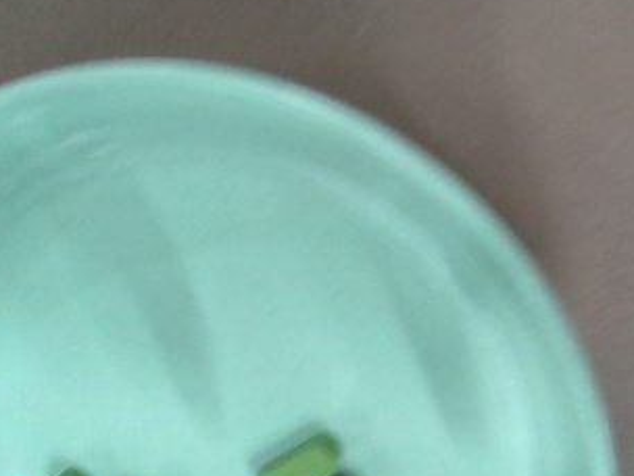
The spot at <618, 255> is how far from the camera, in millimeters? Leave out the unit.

179

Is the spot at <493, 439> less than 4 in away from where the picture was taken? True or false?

false

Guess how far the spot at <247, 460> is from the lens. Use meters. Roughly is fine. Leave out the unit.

0.20

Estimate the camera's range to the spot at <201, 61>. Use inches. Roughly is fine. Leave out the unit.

8

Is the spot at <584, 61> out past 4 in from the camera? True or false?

true

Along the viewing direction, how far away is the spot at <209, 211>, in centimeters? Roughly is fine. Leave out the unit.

19

